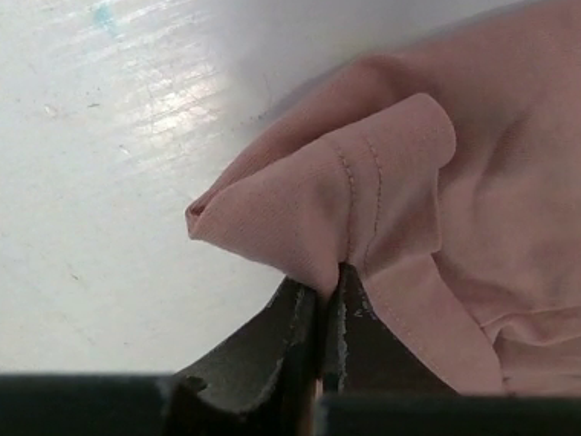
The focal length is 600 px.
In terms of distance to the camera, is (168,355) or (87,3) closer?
(87,3)

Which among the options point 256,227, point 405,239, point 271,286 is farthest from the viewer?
point 271,286

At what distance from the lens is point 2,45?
0.143m

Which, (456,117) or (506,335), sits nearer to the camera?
(456,117)

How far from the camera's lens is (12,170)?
0.536 ft

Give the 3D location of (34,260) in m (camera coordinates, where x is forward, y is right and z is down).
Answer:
(0.182, -0.074, 0.012)

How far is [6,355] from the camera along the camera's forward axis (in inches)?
8.16

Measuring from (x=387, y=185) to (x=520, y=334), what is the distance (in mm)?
81

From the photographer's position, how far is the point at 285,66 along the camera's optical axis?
0.474 feet

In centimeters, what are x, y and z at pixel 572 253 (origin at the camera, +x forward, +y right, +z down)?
(17.0, 8.4, 1.0)

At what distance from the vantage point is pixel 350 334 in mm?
95

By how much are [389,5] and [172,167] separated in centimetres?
7.0

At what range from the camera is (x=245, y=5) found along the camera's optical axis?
0.445ft

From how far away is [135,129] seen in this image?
155mm

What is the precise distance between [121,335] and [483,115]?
133 millimetres

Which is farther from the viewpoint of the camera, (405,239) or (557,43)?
(405,239)

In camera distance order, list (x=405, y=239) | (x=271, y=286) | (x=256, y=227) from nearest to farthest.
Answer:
(x=256, y=227) < (x=405, y=239) < (x=271, y=286)

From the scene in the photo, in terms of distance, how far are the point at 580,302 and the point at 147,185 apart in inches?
5.28

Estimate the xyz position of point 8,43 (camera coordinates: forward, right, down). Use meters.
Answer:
(0.142, -0.064, -0.040)

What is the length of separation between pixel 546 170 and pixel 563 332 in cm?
6.1

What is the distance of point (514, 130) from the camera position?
0.150m

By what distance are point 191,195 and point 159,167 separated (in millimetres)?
12

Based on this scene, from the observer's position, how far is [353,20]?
137 mm
